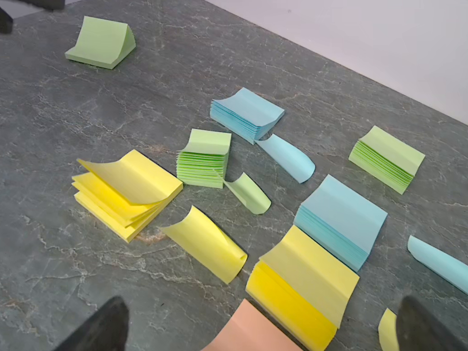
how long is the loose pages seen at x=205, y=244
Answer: 8 cm
